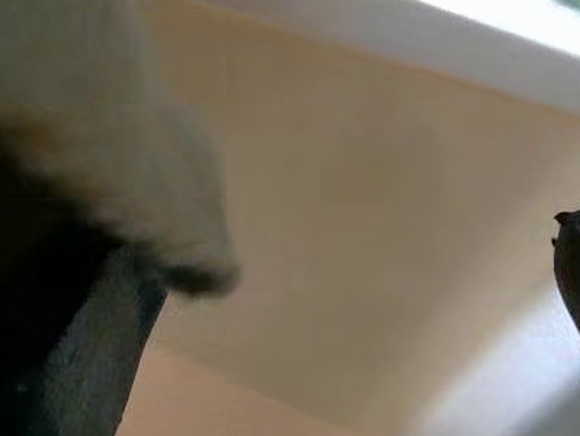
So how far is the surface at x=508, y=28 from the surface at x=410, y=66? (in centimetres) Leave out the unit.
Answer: 5.1
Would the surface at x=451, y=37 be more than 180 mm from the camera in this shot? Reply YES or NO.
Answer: YES
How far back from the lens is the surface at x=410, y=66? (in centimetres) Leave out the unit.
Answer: 29.4
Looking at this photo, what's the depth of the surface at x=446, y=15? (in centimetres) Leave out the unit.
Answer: 26.9
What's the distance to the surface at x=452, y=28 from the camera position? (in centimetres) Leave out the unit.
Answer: 27.5
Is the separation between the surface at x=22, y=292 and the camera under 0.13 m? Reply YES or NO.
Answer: YES
